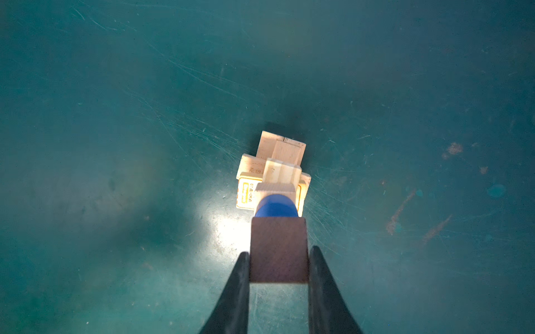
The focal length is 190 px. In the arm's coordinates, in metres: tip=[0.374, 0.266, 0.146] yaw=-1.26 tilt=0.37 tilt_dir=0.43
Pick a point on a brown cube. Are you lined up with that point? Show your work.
Brown cube: pixel (279, 247)
Going straight down, the gripper lands at: (266, 260)
Gap right in the picture ≈ 0.007 m
Gap up in the picture ≈ 0.011 m
Picture right, in the arm's axes = (cos(yaw), sin(yaw)) = (cos(-1.26), sin(-1.26)) = (0.306, -0.952)
Picture up, in the arm's axes = (-sin(yaw), cos(yaw)) = (0.952, 0.306)
Move = gap right · picture right + gap up · picture up = 0.007 · (0.306, -0.952) + 0.011 · (0.952, 0.306) = (0.013, -0.003) m
Target = tip + move = (0.374, 0.266) + (0.013, -0.003) = (0.387, 0.263) m
Distance to move = √(0.013² + (-0.003)²) = 0.013 m
Lined up (within 0.02 m)? 0.013 < 0.02, so yes
